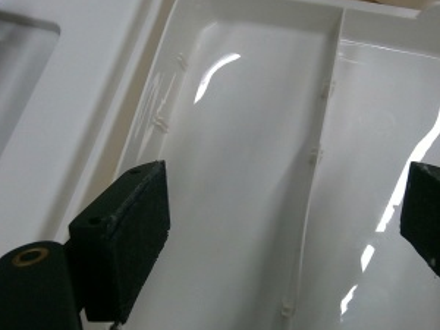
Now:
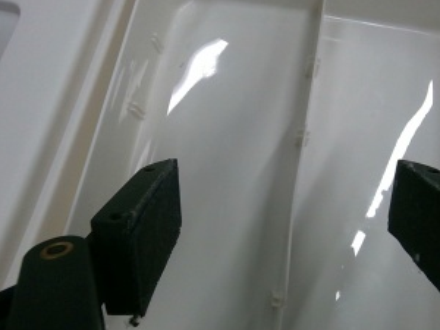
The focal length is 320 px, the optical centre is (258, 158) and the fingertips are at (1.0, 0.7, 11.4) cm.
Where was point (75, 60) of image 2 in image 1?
[108, 77]
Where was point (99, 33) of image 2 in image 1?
[130, 51]
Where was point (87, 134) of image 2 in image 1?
[115, 144]
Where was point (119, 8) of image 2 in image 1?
[149, 28]
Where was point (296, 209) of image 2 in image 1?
[309, 222]
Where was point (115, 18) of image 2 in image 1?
[145, 38]
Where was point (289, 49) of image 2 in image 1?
[306, 70]
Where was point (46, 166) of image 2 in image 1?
[77, 174]
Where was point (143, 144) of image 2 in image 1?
[165, 156]
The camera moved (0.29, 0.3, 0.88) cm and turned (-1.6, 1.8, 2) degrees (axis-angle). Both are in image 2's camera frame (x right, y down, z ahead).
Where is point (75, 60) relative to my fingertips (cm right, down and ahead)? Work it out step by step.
In image 1: (108, 77)
Lens distortion: small
With the camera's turn undone = (108, 77) rotated by (1.6, -1.8, -2) degrees = (91, 72)
Shift in x = 91 - 75 = 16 px
Pixels from centre = 91 - 258 = -167 px
Depth = (focal length · move right - pixels from centre · move ahead) / shift = (320 · 0.29 - (-167) · 0.88) / 16 = (92.8 - (-146.96)) / 16 = 239.76 / 16 = 15.0 cm
Right of the camera = (x - centre x) · depth / focal length = (75 - 258) · 15.0 / 320 = -8.6 cm
Down from the camera = (y - centre y) · depth / focal length = (60 - 158) · 15.0 / 320 = -4.6 cm
Offset = (right, down, depth) - fingertips = (-8.6, -4.6, 15.0) - (1.0, 0.7, 11.4) = (-9.6, -5.3, 3.6) cm
Between the fingers? no
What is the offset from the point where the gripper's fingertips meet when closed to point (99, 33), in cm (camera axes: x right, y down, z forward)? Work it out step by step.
In image 1: (130, 51)
Lens distortion: small
With the camera's turn undone = (130, 51) rotated by (1.6, -1.8, -2) degrees = (113, 44)
Shift in x = 113 - 99 = 14 px
Pixels from centre = 113 - 258 = -145 px
Depth = (focal length · move right - pixels from centre · move ahead) / shift = (320 · 0.29 - (-145) · 0.88) / 14 = (92.8 - (-127.6)) / 14 = 220.4 / 14 = 15.7 cm
Right of the camera ≈ -7.9 cm
Down from the camera ≈ -6.3 cm
Offset = (right, down, depth) - fingertips = (-7.9, -6.3, 15.7) - (1.0, 0.7, 11.4) = (-8.9, -7.0, 4.3) cm
Between the fingers? no
